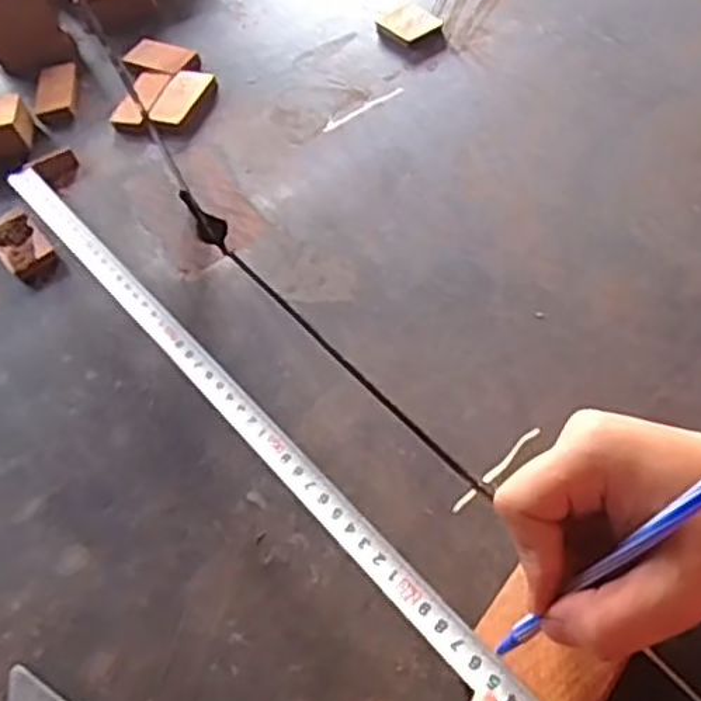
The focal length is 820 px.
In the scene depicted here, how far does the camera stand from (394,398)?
1.479ft

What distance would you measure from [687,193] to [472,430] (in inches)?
8.16

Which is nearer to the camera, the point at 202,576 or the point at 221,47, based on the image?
the point at 202,576

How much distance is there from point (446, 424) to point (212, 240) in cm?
20.7

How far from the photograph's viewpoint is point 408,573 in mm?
373

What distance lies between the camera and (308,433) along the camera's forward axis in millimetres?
457

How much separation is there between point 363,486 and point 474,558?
6.9 cm

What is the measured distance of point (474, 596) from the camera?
1.275ft

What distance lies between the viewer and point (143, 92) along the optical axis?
627 millimetres

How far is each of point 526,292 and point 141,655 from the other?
0.258 m

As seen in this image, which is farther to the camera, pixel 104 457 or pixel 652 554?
pixel 104 457

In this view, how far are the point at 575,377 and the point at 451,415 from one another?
0.069 meters

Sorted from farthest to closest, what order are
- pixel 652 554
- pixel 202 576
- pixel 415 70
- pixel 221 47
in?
pixel 221 47, pixel 415 70, pixel 202 576, pixel 652 554

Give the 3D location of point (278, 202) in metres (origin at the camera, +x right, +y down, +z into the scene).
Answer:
(-0.046, -0.099, 0.546)

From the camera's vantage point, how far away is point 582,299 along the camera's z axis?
454 millimetres

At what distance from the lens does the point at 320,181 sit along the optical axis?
548 millimetres

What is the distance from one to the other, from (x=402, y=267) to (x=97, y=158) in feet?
0.854

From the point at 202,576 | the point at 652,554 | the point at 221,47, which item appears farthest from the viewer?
the point at 221,47

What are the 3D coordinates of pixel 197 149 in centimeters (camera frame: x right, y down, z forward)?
(-10.7, -14.5, 59.3)

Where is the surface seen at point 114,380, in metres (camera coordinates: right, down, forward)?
(-0.129, 0.013, 0.499)

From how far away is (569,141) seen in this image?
52.3 centimetres

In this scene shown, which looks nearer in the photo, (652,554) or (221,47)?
(652,554)

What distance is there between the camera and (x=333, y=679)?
387mm
